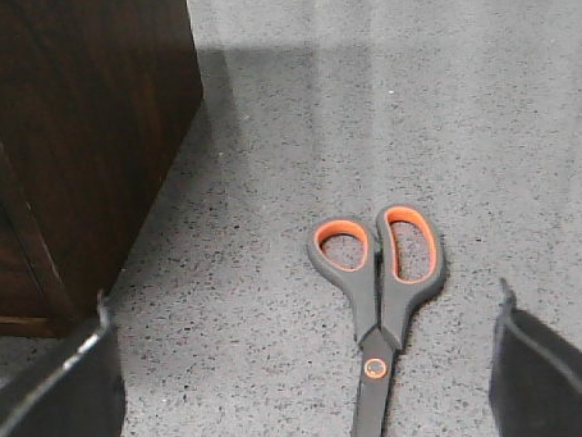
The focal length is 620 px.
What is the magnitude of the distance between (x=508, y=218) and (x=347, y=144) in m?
0.129

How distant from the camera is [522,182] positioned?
0.402 metres

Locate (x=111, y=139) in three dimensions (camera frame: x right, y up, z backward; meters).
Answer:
(-0.099, 0.044, -0.348)

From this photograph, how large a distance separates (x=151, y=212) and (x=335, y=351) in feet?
0.534

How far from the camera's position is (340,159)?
1.439 ft

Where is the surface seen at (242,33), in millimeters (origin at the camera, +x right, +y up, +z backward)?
(-48, 180, -606)

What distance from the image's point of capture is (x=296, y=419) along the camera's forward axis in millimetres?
291

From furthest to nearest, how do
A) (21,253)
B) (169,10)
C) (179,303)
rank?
(169,10) → (179,303) → (21,253)

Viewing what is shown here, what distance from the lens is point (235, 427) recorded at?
0.291 m

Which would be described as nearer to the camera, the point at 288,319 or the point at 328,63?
the point at 288,319

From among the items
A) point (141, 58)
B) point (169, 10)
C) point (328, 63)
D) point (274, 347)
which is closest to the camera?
point (274, 347)

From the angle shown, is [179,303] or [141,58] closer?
[179,303]

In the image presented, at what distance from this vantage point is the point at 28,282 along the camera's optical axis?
30.8cm

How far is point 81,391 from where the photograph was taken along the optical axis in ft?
0.305

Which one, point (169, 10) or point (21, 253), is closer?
point (21, 253)

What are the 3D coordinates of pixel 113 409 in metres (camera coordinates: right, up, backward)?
(-0.028, -0.030, -0.102)

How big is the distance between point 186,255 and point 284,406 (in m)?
0.120

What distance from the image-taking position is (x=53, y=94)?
0.937ft

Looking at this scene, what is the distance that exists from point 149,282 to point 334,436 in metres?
0.142

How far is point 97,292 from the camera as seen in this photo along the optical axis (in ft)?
1.129

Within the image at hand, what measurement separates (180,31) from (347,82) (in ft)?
0.478

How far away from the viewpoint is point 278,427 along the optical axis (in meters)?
0.290

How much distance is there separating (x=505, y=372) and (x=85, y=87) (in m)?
0.269
